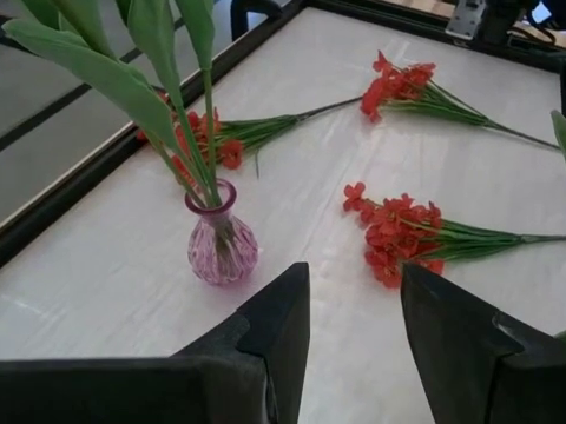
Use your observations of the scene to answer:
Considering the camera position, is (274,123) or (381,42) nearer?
(274,123)

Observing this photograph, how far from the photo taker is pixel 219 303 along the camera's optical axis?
35.1 cm

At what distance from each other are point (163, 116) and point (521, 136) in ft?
1.68

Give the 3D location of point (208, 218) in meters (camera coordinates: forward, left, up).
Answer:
(0.291, 0.055, -0.005)

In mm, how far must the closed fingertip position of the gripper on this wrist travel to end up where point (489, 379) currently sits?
52

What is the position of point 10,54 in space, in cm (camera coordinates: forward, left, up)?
(203.5, 135.0, 78.3)

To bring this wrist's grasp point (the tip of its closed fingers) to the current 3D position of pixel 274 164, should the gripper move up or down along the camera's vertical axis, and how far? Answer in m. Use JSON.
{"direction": "up", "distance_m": 0.078}

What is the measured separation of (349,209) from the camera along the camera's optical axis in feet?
1.37

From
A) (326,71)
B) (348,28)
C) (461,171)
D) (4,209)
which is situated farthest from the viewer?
(4,209)

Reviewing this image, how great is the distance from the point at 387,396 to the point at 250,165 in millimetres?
290

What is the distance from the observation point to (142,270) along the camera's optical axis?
374 mm

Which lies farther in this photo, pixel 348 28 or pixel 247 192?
pixel 348 28

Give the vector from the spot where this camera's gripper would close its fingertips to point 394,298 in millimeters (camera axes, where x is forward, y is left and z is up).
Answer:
(245, -85, -62)

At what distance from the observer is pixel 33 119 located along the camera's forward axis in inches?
68.33

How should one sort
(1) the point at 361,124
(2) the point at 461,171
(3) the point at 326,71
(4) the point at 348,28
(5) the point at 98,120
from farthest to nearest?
(5) the point at 98,120, (4) the point at 348,28, (3) the point at 326,71, (1) the point at 361,124, (2) the point at 461,171

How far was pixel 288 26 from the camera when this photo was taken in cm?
68.6

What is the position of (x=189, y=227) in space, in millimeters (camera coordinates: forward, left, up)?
(406, 96, -17)

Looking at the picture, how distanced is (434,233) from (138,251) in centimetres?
28.9

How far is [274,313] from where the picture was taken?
74 mm

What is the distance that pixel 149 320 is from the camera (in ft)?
1.12

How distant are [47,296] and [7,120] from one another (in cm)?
172.7

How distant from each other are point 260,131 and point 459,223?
259 millimetres

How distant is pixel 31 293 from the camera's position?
14.17 inches

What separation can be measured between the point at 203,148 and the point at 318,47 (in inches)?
12.99

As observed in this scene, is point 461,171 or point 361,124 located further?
point 361,124

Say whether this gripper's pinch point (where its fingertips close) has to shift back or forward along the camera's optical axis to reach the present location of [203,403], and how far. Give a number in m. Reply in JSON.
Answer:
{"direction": "back", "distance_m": 0.071}

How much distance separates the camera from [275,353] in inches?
2.47
